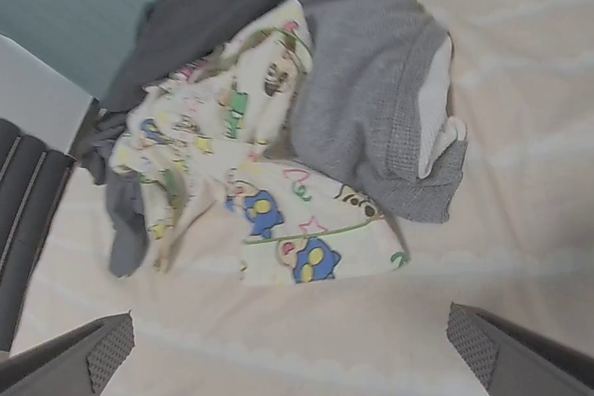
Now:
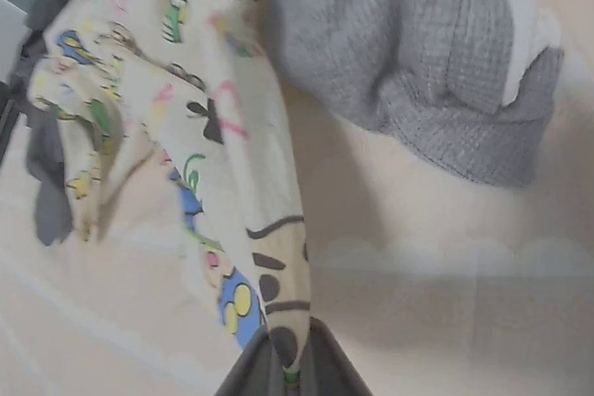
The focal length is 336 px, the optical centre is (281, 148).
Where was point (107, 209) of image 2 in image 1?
[174, 247]
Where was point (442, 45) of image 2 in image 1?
[382, 151]
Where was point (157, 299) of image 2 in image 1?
[216, 307]
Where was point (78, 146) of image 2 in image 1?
[155, 202]
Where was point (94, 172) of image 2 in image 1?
[168, 221]
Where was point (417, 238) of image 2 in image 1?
[381, 255]
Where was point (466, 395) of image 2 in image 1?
[411, 344]
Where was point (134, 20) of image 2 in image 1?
[201, 118]
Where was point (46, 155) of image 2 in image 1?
[125, 208]
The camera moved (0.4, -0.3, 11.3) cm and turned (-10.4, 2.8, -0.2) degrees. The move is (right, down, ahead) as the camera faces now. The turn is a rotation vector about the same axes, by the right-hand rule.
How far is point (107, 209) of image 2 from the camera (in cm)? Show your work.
In image 1: (174, 247)
Lens distortion: too large to triangulate
Depth ≈ 25.4 cm
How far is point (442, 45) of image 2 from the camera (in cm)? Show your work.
In image 1: (382, 151)
Lens distortion: too large to triangulate
Depth ≈ 9.9 cm
